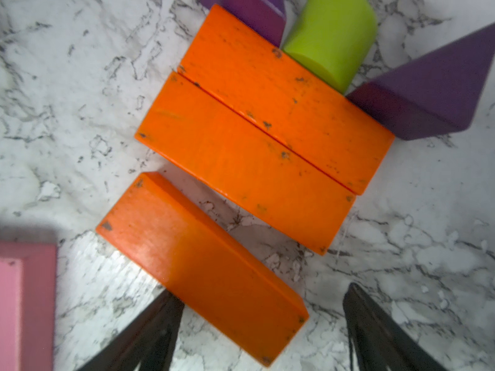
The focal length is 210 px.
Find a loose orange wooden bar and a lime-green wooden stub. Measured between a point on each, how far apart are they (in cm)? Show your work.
Loose orange wooden bar: pixel (201, 256), depth ~ 8.3 cm
Lime-green wooden stub: pixel (329, 42), depth ~ 8.1 cm
Offset across the image ~ 9.3 cm
Depth offset = 8.3 - 8.1 = 0.2 cm
Distance = sqrt(offset across the image**2 + depth offset**2) = sqrt(9.3**2 + 0.2**2) = 9.3 cm
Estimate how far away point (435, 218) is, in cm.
10.7
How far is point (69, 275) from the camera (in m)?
0.09
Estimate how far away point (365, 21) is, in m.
0.08
